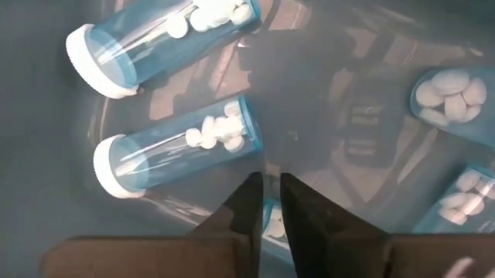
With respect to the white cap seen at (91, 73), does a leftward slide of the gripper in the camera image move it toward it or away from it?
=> Toward it.
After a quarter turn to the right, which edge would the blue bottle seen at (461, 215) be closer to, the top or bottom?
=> Bottom.
